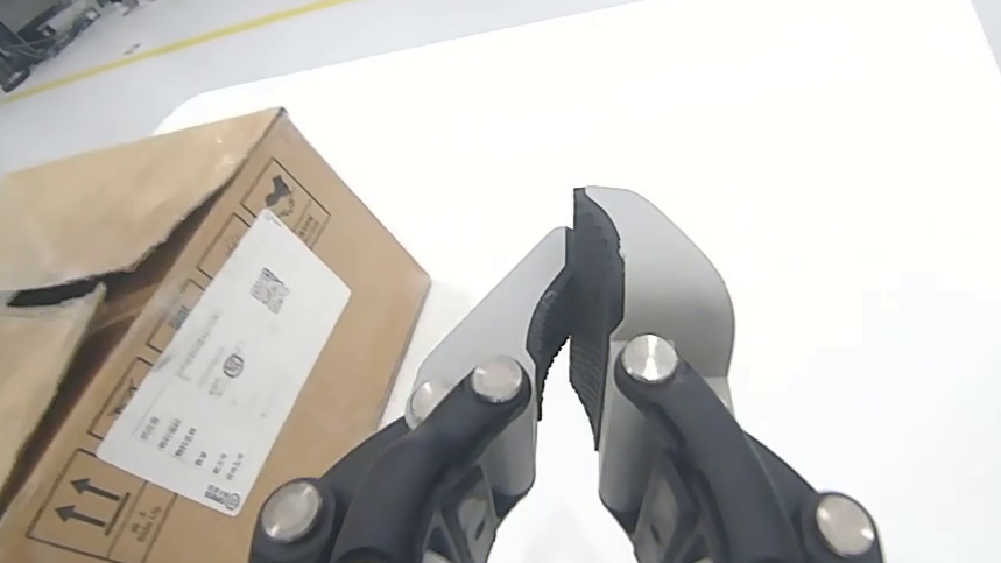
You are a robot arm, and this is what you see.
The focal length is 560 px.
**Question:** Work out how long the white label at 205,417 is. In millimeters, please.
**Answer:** ~127mm

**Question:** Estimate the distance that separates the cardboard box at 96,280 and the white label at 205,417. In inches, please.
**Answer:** ~3in

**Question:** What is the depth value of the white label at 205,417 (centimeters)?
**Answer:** ~25cm

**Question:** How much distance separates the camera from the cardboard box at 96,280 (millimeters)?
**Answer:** ~245mm

